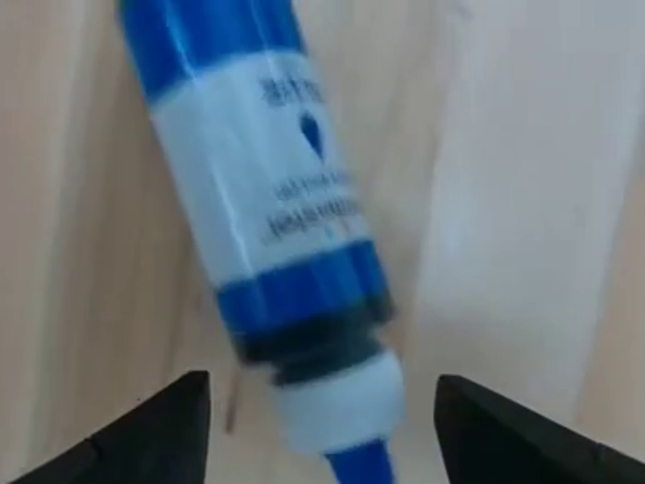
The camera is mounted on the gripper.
To end up at the white cap near x=337, y=409, should the blue food-colour bottle be nudged left or right?

right

Which way does the white cap near x=337, y=409 have to go in the picture to reach the blue food-colour bottle? Up or down?

up

